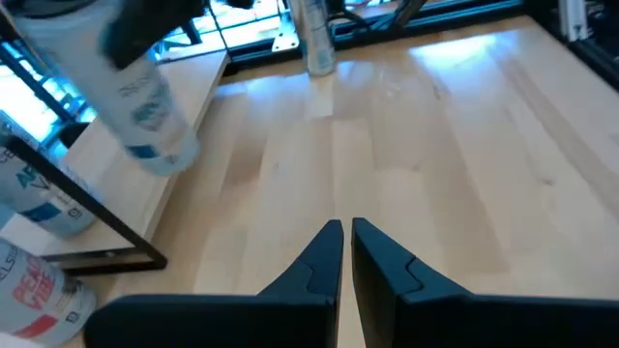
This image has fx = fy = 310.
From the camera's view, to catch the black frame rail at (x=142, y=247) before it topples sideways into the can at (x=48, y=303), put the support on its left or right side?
left
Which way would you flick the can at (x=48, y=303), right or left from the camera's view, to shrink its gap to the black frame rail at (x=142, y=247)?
right
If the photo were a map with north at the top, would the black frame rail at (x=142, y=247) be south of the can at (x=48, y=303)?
no
